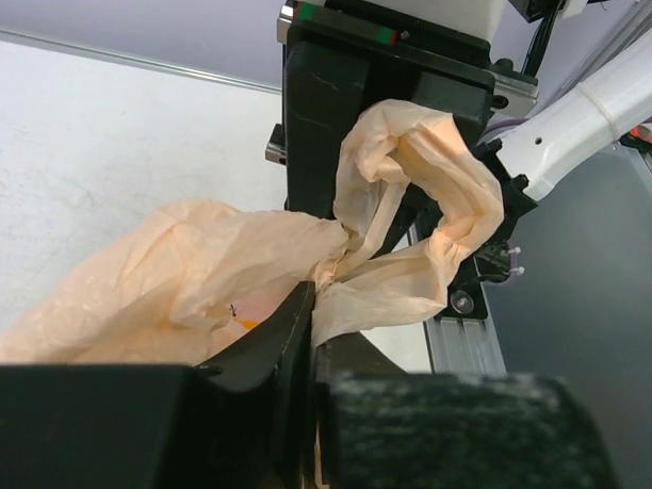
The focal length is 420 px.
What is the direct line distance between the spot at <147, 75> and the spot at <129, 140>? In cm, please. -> Best guess: 12.2 cm.
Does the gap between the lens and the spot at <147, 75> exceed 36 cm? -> yep
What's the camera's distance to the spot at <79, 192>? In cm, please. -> About 43.3 cm.
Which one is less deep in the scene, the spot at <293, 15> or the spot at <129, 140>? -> It looks like the spot at <293, 15> is nearer.
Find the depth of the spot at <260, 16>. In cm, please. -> I'd say 57.4 cm.
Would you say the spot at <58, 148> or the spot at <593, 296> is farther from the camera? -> The spot at <593, 296>.
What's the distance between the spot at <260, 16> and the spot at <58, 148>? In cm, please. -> About 31.4 cm, straight-line.
